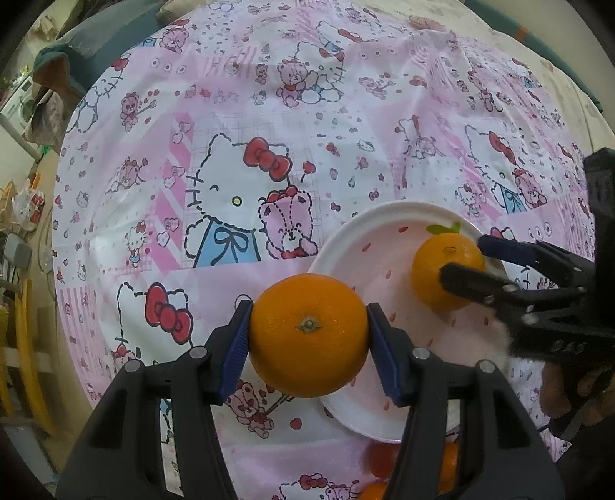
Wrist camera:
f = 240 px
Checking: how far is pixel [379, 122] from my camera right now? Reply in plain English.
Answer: The camera sees pixel [379, 122] at a depth of 223mm.
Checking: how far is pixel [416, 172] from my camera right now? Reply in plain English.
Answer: The camera sees pixel [416, 172] at a depth of 215mm.
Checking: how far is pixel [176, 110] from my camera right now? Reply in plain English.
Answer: The camera sees pixel [176, 110] at a depth of 194mm.
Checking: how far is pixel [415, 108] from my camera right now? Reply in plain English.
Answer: The camera sees pixel [415, 108] at a depth of 224mm.
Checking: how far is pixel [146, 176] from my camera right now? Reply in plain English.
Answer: The camera sees pixel [146, 176] at a depth of 178mm.
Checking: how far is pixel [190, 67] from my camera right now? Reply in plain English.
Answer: The camera sees pixel [190, 67] at a depth of 229mm.
